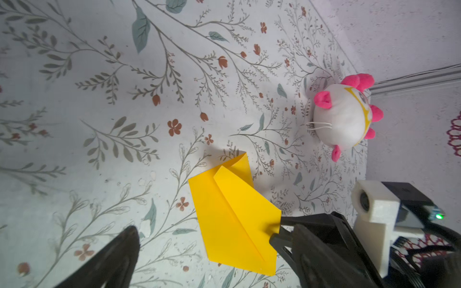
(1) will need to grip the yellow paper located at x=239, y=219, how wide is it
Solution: Looks like 3.8 in.
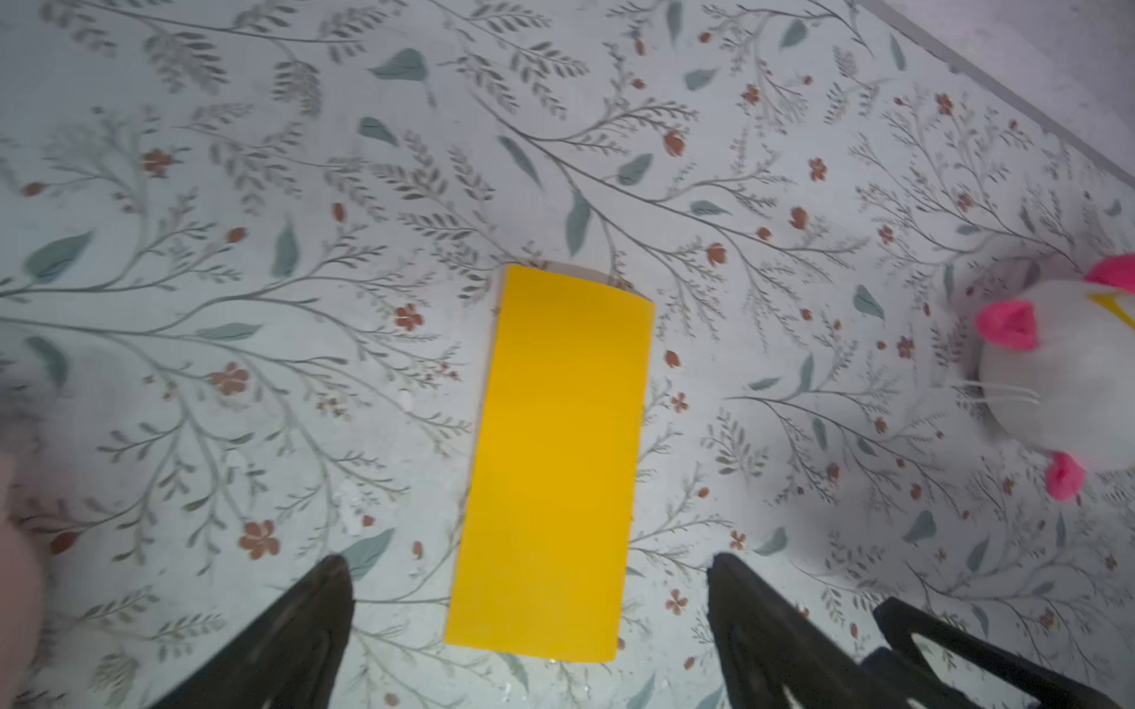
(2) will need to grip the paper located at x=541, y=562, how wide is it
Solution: Looks like 3.8 in.
